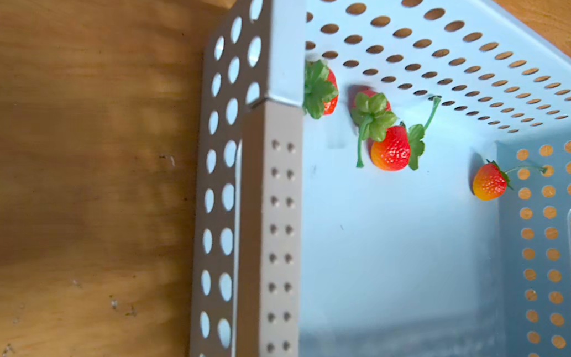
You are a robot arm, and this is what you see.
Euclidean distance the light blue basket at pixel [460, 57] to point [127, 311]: 19.9 cm.
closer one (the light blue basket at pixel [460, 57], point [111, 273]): Point [111, 273].
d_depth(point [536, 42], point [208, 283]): 5.9 cm.
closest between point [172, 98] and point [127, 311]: Point [127, 311].
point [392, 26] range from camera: 17.7 cm.
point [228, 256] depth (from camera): 12.5 cm.
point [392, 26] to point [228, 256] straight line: 12.3 cm.
